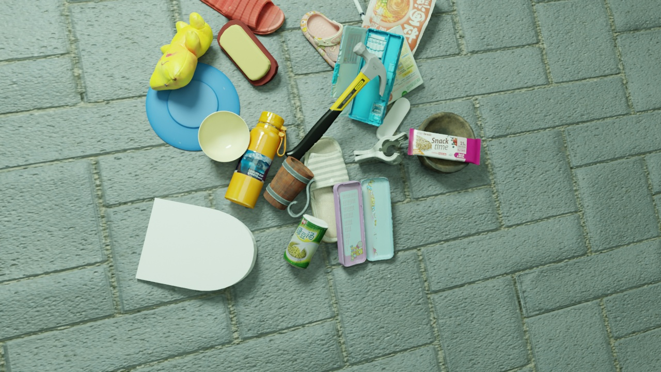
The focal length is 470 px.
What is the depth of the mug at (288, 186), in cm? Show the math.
Opposite edges: (302, 163), (271, 205)
Actual size across the line of sight ≈ 12.6 cm
Size in the image = √((302 − 271)² + (205 − 163)²) = 52 px
Depth = focal length × actual size / size in the image = 470 × 12.6 / 52 = 113.9 cm
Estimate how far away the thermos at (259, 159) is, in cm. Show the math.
Opposite edges: (278, 115), (241, 205)
Actual size across the line of sight ≈ 23.9 cm
Size in the image = √((278 − 241)² + (205 − 115)²) = 97 px
Depth = focal length × actual size / size in the image = 470 × 23.9 / 97 = 115.8 cm
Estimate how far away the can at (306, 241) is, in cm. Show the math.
Opposite edges: (317, 217), (293, 265)
Actual size across the line of sight ≈ 12.9 cm
Size in the image = √((317 − 293)² + (265 − 217)²) = 54 px
Depth = focal length × actual size / size in the image = 470 × 12.9 / 54 = 112.3 cm
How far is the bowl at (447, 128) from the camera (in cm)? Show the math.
Opposite edges: (446, 111), (446, 173)
Actual size across the line of sight ≈ 16.2 cm
Size in the image = 173 − 111 = 62 px
Depth = focal length × actual size / size in the image = 470 × 16.2 / 62 = 122.8 cm
